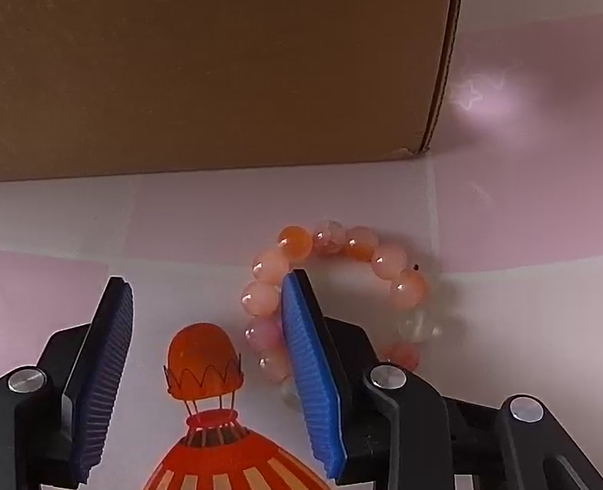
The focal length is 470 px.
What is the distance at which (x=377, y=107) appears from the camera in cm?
12.3

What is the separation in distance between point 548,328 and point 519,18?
0.122m

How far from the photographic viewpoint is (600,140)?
13.6 centimetres

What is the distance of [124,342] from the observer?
4.19 inches

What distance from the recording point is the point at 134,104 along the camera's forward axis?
0.388 feet

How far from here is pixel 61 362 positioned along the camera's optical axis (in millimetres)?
82

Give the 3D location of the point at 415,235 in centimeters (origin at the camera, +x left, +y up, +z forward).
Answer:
(-3.4, 0.2, 13.6)

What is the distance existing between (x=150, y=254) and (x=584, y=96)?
161 mm

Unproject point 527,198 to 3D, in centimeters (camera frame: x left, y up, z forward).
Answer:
(-7.1, 1.2, 13.4)

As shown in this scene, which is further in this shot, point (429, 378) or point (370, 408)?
point (429, 378)

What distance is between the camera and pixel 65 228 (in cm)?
14.7

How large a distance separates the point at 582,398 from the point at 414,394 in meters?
0.066

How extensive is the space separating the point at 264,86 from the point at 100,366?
0.254 ft

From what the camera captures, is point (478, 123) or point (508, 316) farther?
point (478, 123)

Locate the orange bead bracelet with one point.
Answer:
[339, 286]

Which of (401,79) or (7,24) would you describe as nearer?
(7,24)

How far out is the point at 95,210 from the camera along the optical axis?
14.9cm

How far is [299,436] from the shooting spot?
0.382 feet
